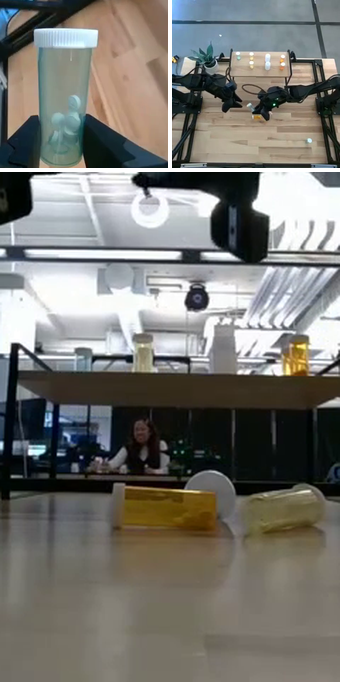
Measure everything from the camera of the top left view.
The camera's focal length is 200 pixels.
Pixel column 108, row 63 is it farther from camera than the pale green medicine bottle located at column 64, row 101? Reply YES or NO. YES.
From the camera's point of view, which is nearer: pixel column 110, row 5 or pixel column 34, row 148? Looks like pixel column 34, row 148.
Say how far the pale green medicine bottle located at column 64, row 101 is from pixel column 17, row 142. approx 2.8 centimeters
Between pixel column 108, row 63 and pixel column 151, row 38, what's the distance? Just about 8.2 centimeters.
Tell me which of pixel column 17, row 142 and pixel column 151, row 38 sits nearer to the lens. Pixel column 17, row 142 is closer to the camera.
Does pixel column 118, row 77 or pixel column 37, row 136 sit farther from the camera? That's pixel column 118, row 77.
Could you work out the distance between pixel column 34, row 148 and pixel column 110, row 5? 44.1 centimeters or so.
